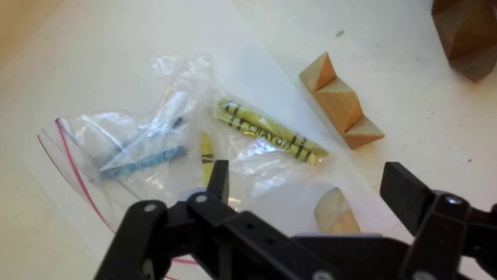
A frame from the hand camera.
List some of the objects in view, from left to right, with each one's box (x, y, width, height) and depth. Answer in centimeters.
white paper sheet: [0, 0, 397, 257], 22.2 cm
clear plastic zip bag: [38, 55, 177, 176], 20.9 cm
blue crayon: [100, 146, 87, 33], 22.0 cm
yellow crayon: [200, 132, 14, 55], 21.0 cm
clear plastic zip bag: [204, 90, 126, 111], 21.0 cm
yellow crayon: [217, 109, 104, 56], 19.3 cm
yellow crayon: [218, 98, 111, 58], 19.7 cm
wooden puzzle piece: [299, 53, 85, 96], 17.8 cm
wooden puzzle piece: [314, 188, 47, 46], 18.8 cm
wooden puzzle piece: [432, 0, 65, 82], 16.3 cm

